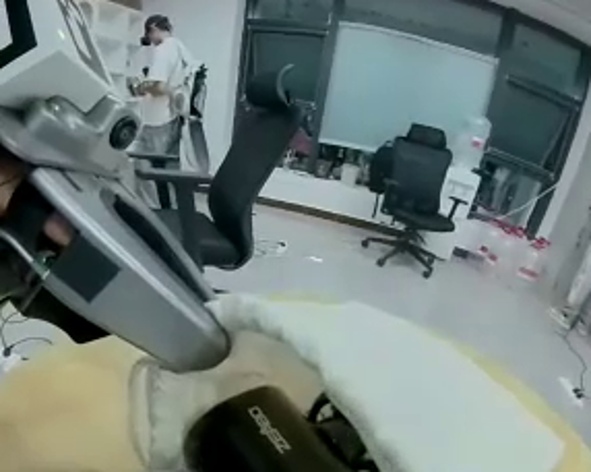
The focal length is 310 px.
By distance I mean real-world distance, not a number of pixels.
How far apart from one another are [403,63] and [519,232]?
203.1 cm

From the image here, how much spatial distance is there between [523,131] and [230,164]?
131.42 inches

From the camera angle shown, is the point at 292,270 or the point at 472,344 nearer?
the point at 472,344

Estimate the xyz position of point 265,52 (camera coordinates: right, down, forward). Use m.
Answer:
(-0.289, -2.054, 3.435)

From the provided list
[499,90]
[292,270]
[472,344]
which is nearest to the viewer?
[472,344]

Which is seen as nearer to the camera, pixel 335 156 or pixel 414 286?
pixel 414 286

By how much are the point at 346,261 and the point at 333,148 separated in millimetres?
1596

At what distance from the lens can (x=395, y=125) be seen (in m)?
3.40

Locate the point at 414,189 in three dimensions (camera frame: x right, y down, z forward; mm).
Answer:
(1027, -425, 2756)

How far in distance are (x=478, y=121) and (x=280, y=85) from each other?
225.7cm

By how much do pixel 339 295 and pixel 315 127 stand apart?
2.20m

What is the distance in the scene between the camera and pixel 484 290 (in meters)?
2.57

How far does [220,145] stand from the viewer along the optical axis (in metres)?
3.77

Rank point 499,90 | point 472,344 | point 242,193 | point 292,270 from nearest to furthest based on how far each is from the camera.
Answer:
point 242,193, point 472,344, point 292,270, point 499,90

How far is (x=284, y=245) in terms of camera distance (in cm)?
269.3

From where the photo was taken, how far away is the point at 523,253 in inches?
106.33

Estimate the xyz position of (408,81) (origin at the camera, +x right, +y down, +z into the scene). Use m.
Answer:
(1.173, -1.634, 3.247)

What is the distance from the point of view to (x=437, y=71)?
3.15 meters

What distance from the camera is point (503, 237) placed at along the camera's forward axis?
2.80m

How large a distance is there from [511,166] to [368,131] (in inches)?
63.67

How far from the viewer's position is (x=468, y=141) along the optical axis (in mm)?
2732

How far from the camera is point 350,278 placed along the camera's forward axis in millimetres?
2304
